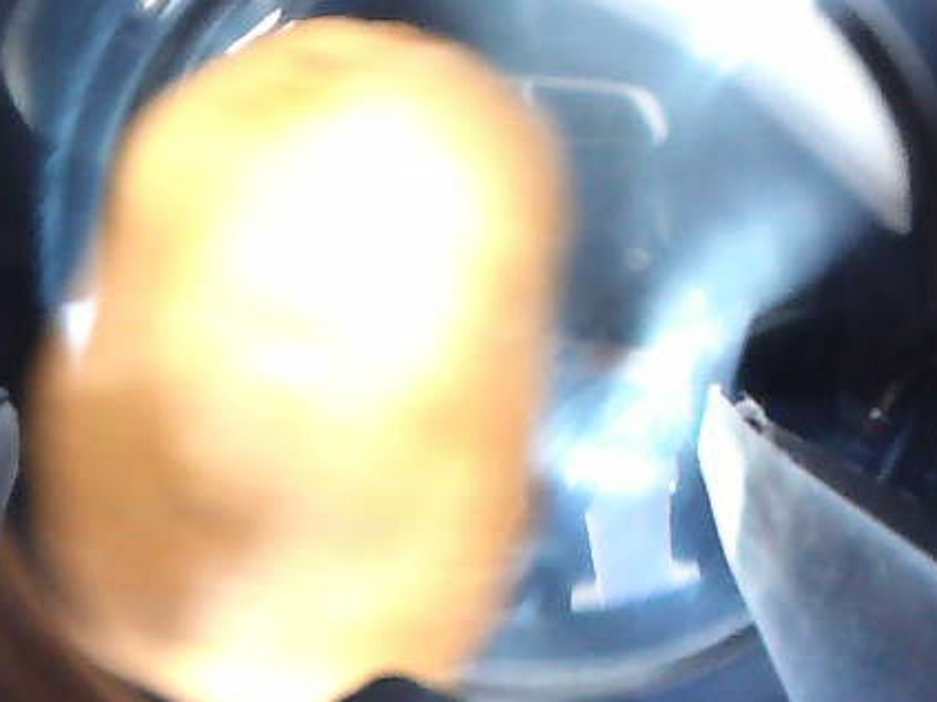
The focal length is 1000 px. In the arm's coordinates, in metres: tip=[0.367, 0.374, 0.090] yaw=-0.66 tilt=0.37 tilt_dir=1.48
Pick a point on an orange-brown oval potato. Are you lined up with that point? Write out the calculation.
Orange-brown oval potato: at (282, 430)
Going straight down, the gripper lands at: (380, 420)
Gap right in the image ≈ -0.004 m
Gap up in the image ≈ 0.006 m
Image right, in the arm's axes = (cos(yaw), sin(yaw)) = (cos(-0.66), sin(-0.66)) = (0.790, -0.613)
Image up, in the arm's axes = (-sin(yaw), cos(yaw)) = (0.613, 0.790)
Move = gap right * image right + gap up * image up = -0.004 * (0.790, -0.613) + 0.006 * (0.613, 0.790) = (0.001, 0.007) m
Goal = tip + move = (0.367, 0.374) + (0.001, 0.007) = (0.368, 0.381) m
Distance to move = sqrt(0.001^2 + 0.007^2) = 0.007 m
Lined up (within 0.02 m)? 0.007 < 0.02, so yes
